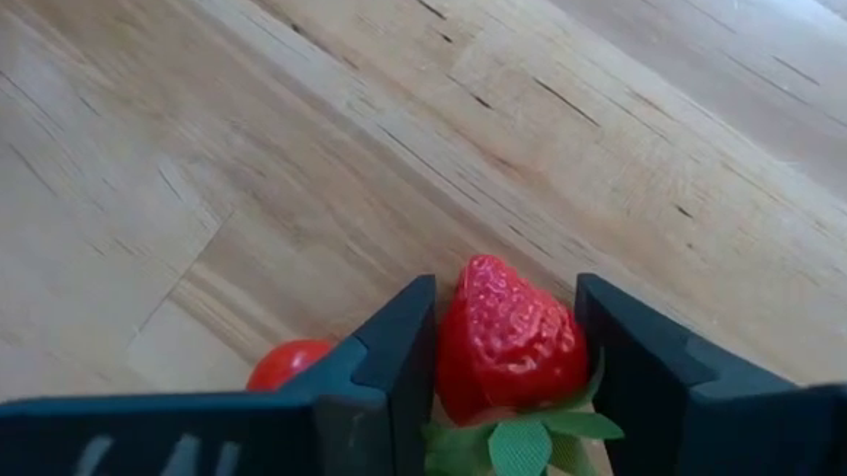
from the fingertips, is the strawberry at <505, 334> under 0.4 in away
no
